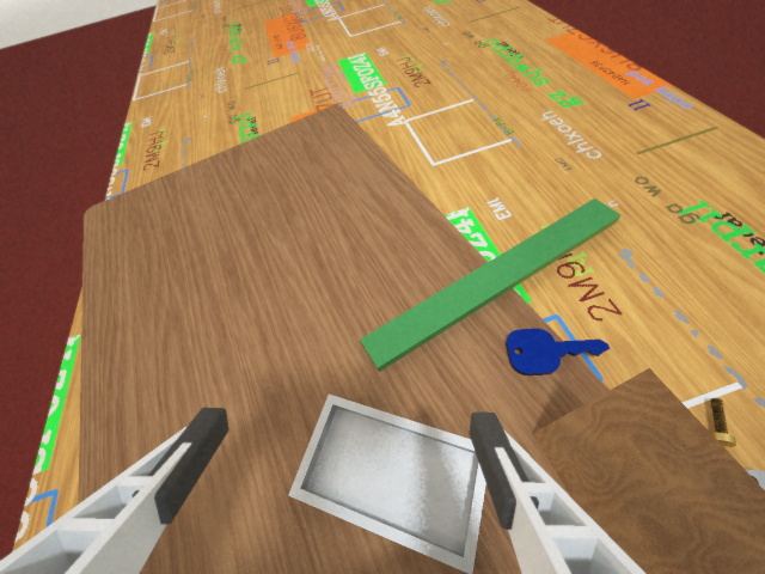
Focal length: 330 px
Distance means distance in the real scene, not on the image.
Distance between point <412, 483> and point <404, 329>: 7 centimetres
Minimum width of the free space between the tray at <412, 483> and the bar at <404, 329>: 2 centimetres
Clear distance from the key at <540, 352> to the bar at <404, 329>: 2 centimetres
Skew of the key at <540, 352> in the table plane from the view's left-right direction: 1 deg
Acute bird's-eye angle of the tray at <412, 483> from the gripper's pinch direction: 18 deg
